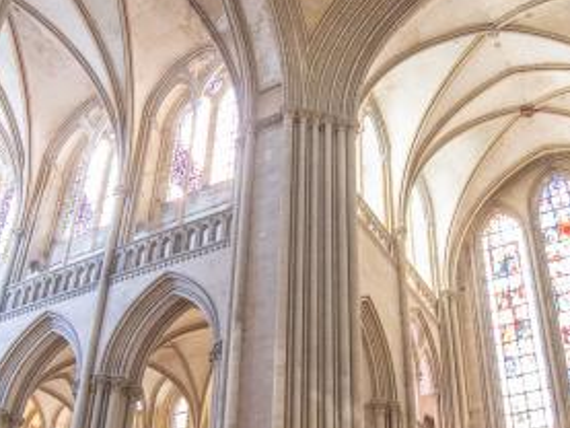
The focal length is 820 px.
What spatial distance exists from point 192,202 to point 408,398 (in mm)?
5441

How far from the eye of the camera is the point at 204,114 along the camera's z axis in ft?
54.4

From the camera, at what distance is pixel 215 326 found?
512 inches

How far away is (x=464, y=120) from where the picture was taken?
1833cm

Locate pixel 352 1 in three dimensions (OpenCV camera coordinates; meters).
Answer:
(1.20, -3.70, 14.59)

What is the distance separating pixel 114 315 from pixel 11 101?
6.15m

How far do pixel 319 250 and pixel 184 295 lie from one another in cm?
294

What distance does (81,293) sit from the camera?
1516 cm

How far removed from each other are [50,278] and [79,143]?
148 inches

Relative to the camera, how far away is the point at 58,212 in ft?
57.5

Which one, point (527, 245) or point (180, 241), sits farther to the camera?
point (527, 245)

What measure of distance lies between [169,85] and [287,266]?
21.3 ft

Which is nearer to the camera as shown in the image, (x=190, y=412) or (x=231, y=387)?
(x=231, y=387)

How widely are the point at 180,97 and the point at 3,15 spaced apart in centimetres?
997

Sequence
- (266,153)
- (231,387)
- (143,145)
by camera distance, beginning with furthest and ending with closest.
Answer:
(143,145)
(266,153)
(231,387)

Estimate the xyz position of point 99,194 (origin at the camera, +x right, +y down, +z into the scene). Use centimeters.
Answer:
(-382, -38, 1730)

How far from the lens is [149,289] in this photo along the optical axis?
46.5 ft

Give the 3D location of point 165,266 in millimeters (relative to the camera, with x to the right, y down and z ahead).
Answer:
(-2032, 911, 14192)

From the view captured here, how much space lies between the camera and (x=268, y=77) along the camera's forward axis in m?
14.4

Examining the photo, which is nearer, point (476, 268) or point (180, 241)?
point (180, 241)

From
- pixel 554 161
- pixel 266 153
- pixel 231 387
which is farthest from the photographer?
pixel 554 161

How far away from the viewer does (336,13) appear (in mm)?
14547

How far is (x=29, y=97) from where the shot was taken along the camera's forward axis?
17.8 meters
